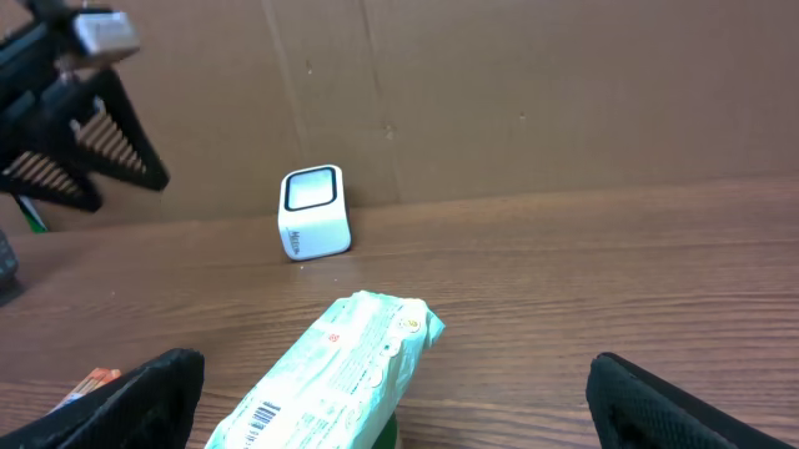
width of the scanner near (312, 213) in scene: 89 mm.
